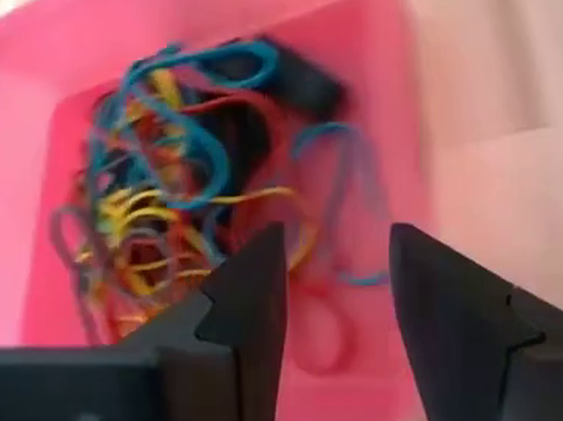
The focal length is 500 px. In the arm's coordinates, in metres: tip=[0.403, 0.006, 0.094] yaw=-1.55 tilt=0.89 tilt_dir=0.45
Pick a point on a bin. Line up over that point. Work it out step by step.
Bin: at (28, 76)
Going straight down, the gripper lands at: (435, 300)
Offset right in the picture ~ -0.218 m
Offset up in the picture ~ 0.143 m
Picture right, in the arm's axes = (cos(yaw), sin(yaw)) = (cos(-1.55), sin(-1.55)) = (0.021, -1.000)
Picture up, in the arm's axes = (-sin(yaw), cos(yaw)) = (1.000, 0.021)
Move = offset right * picture right + offset up * picture up = -0.218 * (0.021, -1.000) + 0.143 * (1.000, 0.021) = (0.138, 0.221) m
Goal = tip + move = (0.403, 0.006) + (0.138, 0.221) = (0.541, 0.227) m
Length of the move = sqrt(0.138**2 + 0.221**2) = 0.261 m
Lined up already (within 0.02 m)? 0.261 >= 0.02, so no
